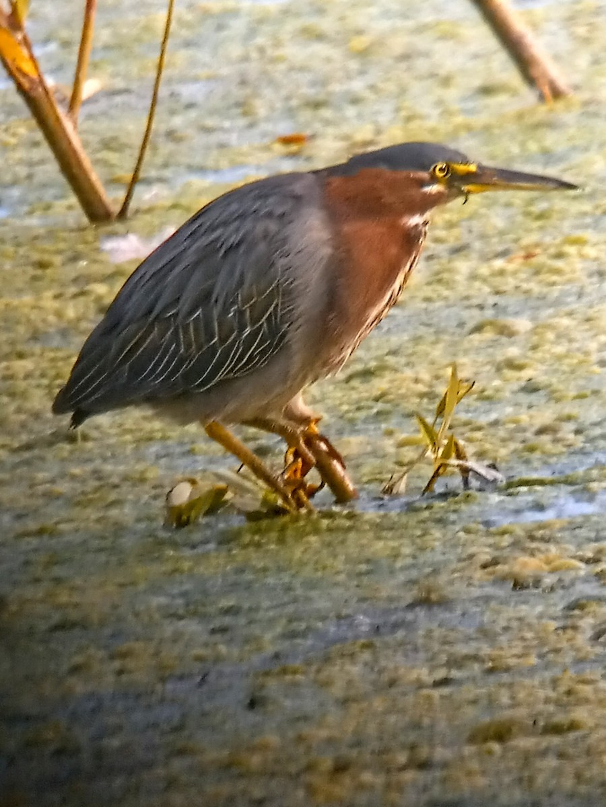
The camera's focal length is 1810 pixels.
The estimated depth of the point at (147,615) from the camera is 80.7 cm.
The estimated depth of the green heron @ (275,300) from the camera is 93.9 cm.
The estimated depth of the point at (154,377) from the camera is 96.6 cm.
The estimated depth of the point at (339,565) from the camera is 86.4 cm.
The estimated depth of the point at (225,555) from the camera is 88.8 cm.
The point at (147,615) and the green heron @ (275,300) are 20.6 cm apart.
